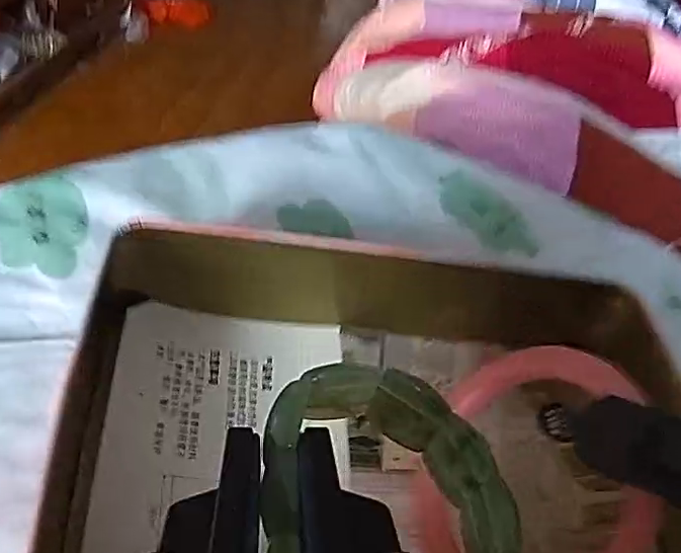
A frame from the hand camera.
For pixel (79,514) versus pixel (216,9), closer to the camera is pixel (79,514).
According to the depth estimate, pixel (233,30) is 212.6 cm from the camera.
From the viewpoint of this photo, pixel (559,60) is 72.3 cm away.
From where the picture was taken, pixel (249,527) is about 8.6 cm away.
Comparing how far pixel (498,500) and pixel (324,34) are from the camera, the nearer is pixel (498,500).
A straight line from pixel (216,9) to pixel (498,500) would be 247.2 cm long.
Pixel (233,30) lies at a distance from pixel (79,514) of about 221.2 cm.
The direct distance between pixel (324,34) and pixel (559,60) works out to 173.3 cm.
